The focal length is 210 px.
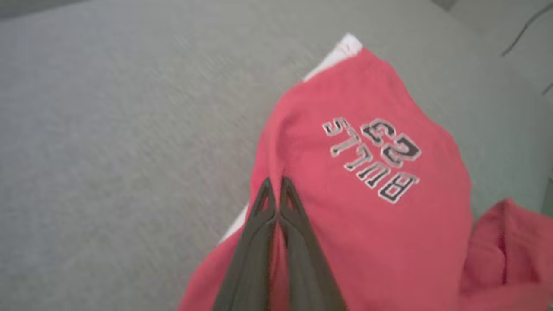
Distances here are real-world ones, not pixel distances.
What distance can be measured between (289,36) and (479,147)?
234 millimetres

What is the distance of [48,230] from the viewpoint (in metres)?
0.102

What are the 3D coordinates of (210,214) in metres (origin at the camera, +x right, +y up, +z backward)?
(-0.038, -0.029, -0.121)

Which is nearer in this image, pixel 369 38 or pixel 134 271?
pixel 134 271

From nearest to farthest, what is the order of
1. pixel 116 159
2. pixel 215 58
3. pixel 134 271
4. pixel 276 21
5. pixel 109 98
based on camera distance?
pixel 134 271 < pixel 116 159 < pixel 109 98 < pixel 215 58 < pixel 276 21

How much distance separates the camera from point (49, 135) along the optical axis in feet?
0.411

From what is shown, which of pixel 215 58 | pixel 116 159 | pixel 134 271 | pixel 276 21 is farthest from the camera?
pixel 276 21

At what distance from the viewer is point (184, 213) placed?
11.9 centimetres

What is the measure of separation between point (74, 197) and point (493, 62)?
0.572 meters

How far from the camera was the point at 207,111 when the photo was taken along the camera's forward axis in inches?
6.09

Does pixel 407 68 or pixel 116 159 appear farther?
pixel 407 68

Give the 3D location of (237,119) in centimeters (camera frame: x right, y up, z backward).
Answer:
(-2.8, 3.3, -15.6)

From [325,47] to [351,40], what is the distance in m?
0.042

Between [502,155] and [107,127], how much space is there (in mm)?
372

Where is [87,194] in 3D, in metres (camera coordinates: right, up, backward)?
(-0.105, -0.017, -0.114)

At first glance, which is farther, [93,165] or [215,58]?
[215,58]

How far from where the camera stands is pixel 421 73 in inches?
9.72

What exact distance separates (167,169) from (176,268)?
58mm

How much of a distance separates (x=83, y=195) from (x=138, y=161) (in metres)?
0.033

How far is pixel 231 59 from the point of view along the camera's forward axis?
0.187m

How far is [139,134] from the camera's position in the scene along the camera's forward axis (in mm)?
137

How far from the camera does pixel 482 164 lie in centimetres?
20.4

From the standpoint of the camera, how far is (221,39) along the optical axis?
0.200m
